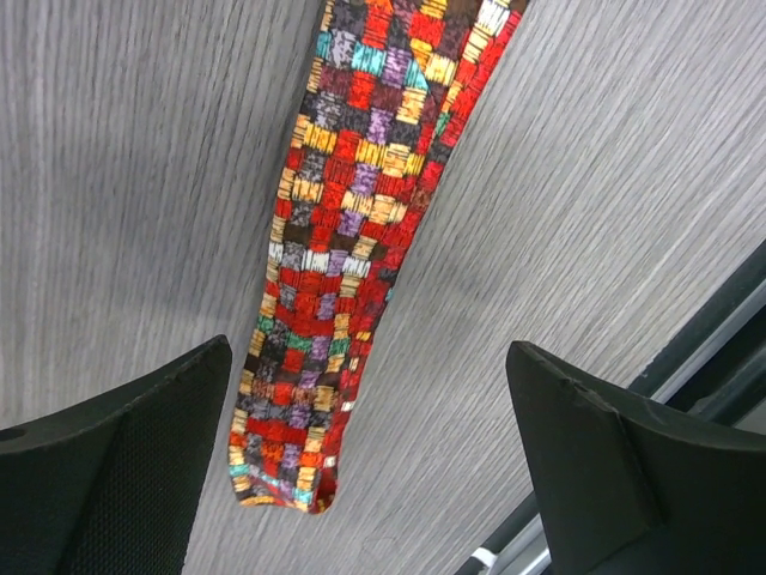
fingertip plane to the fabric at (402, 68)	32 mm
